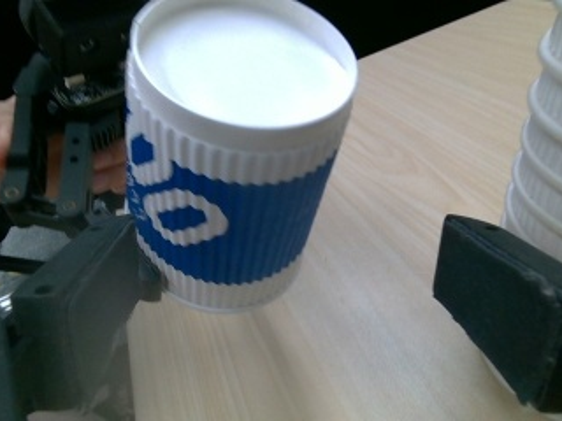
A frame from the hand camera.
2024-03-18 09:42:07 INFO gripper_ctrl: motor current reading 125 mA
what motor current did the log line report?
125 mA
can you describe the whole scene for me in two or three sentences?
a white paper cup with a blue band stands on a light wood-look tabletop, with dark gripper fingers reaching in from both sides. part of another white ridged object shows at the right edge. in the upper left there's some black mechanical hardware with what looks like a person's hand behind it.
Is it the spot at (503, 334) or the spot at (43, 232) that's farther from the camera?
The spot at (43, 232)
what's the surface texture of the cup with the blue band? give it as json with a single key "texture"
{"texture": "ribbed"}
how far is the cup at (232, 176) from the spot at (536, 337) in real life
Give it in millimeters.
Around 70 mm
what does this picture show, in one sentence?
it's a close-up of a blue and white cup on a wooden-looking table, seen between the dark fingers of a gripper.
